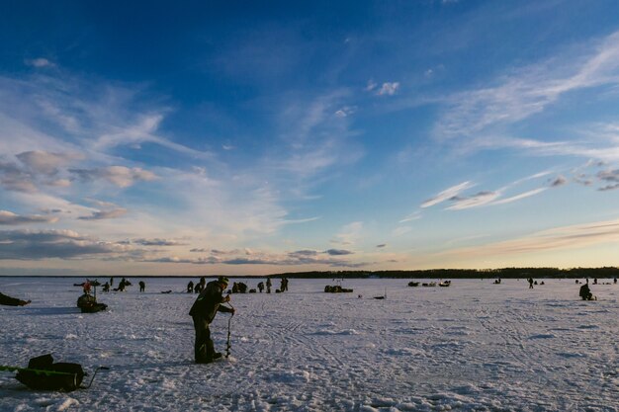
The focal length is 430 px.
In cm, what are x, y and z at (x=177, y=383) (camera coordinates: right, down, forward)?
(-212, 285, 689)

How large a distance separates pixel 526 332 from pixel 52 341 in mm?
13049

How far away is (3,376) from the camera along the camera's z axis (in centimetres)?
716

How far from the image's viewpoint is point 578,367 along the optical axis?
26.5ft

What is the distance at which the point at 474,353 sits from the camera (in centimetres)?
953

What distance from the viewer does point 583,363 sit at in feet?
27.6

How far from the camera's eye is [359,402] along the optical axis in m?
6.02

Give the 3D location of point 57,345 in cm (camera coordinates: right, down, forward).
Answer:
(-613, 340, 1047)

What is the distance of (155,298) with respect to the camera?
29.6 meters

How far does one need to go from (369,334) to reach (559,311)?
38.0 feet

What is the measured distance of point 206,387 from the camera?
6.67m

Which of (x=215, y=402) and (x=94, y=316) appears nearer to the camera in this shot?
(x=215, y=402)

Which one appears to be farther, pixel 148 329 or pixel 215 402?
pixel 148 329

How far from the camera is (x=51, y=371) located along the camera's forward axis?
20.6 ft

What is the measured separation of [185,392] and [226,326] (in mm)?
7901

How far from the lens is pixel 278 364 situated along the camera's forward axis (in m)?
8.41

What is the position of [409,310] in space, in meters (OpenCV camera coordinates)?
(4.71, 4.92, 20.19)

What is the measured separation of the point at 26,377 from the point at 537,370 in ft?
27.9

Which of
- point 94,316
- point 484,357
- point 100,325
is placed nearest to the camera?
point 484,357

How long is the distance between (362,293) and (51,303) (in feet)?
79.4

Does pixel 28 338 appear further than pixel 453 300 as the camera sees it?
No

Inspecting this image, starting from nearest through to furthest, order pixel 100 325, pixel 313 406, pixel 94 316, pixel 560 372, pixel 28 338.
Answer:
pixel 313 406 < pixel 560 372 < pixel 28 338 < pixel 100 325 < pixel 94 316

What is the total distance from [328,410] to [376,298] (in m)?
25.1
